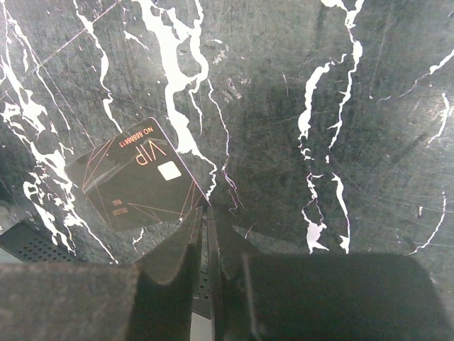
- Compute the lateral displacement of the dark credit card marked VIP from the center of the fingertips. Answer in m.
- Left: 0.038 metres.
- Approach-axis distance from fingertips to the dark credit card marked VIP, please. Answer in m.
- 0.023 metres.
